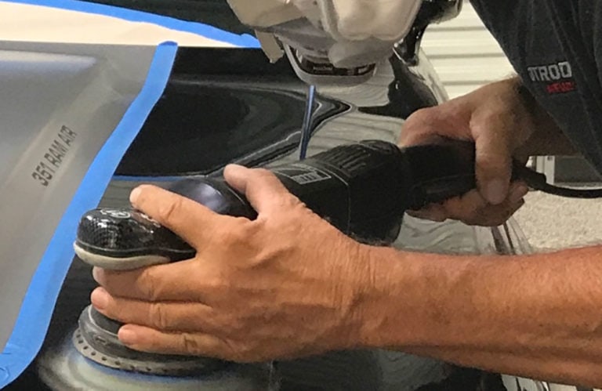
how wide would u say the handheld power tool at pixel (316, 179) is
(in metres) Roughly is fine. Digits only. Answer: 0.14
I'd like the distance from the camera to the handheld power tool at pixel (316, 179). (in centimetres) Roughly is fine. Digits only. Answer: 101
